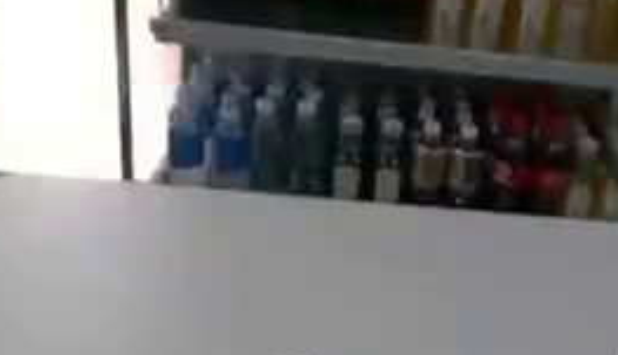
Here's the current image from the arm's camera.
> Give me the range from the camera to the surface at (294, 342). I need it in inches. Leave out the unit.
17.6
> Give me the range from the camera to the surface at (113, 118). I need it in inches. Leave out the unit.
84.7
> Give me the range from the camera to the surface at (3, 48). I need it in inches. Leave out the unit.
82.1
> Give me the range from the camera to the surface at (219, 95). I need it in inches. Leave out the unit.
59.1
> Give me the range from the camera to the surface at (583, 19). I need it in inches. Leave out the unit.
50.1
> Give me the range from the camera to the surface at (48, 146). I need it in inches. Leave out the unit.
86.5
